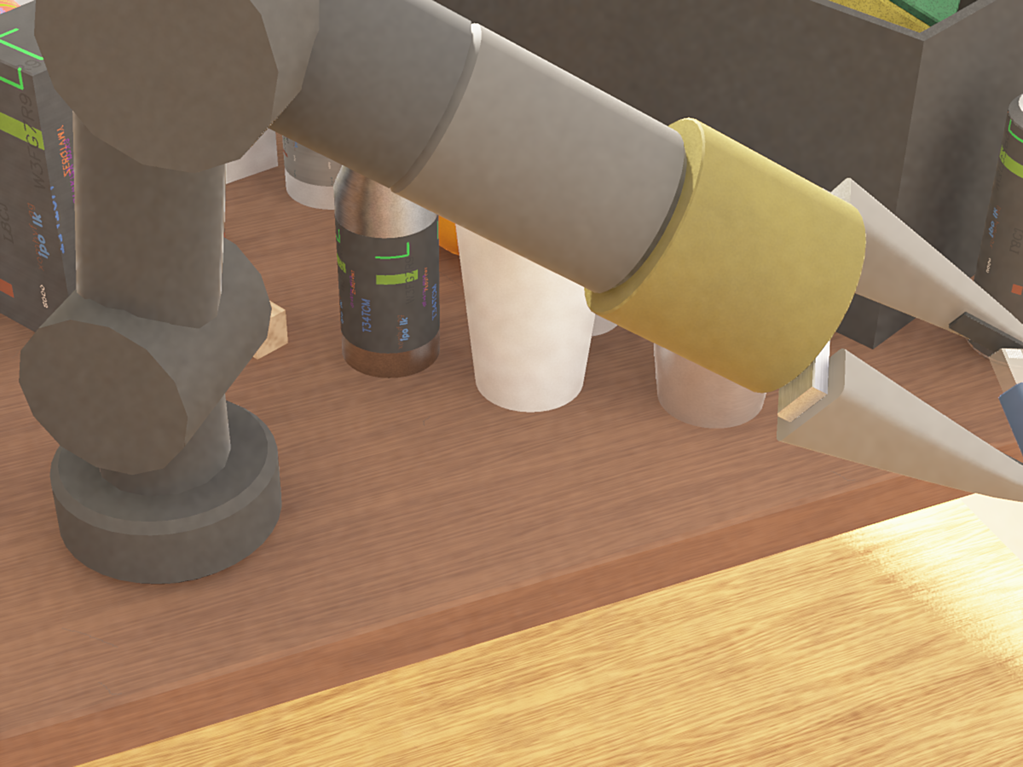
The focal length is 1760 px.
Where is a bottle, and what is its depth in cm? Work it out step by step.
Pixel: (385, 279)
Edge pixels: (338, 273), (438, 268)
Apparent span = sqrt((438 - 338)^2 + (273 - 268)^2) = 100 px
Actual span: about 4.8 cm
Distance = focal length * actual span / apparent span = 1760 * 4.8 / 100 = 84.5 cm
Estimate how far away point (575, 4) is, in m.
0.93
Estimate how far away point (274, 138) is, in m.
1.02
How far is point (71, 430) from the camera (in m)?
0.71
